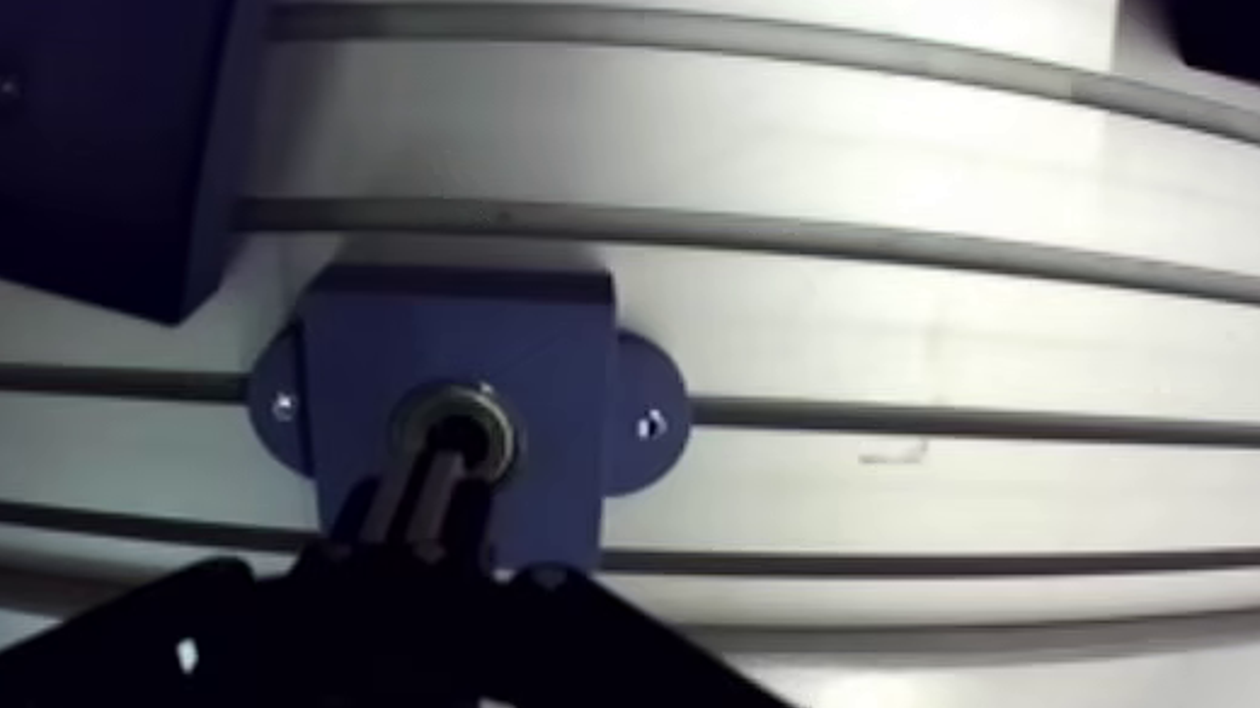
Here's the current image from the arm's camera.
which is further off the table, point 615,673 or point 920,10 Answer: Point 615,673
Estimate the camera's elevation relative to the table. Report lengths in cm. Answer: Around 22.8 cm
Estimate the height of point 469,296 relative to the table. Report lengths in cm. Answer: Around 2.3 cm
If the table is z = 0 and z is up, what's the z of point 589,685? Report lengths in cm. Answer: Around 14.0 cm
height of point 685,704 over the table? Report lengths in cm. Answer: Around 14.7 cm
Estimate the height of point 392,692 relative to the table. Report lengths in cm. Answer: Around 15.0 cm
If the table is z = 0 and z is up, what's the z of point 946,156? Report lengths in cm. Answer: Around 0.0 cm
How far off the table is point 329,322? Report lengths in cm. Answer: Around 2.5 cm
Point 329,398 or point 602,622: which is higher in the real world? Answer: Point 602,622
